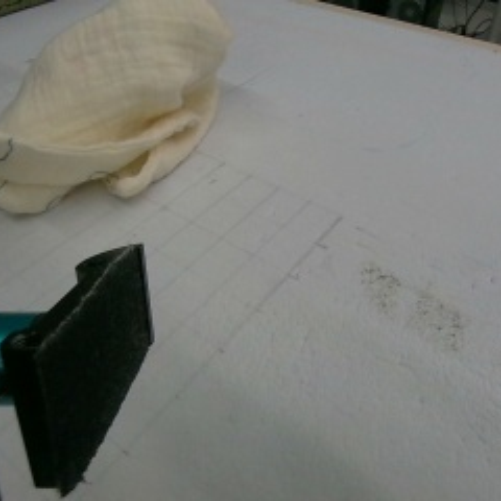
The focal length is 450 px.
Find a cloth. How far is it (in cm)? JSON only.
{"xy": [99, 103], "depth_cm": 22.9}
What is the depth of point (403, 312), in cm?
19.2
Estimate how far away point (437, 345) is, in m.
0.180
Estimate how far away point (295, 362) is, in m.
0.175
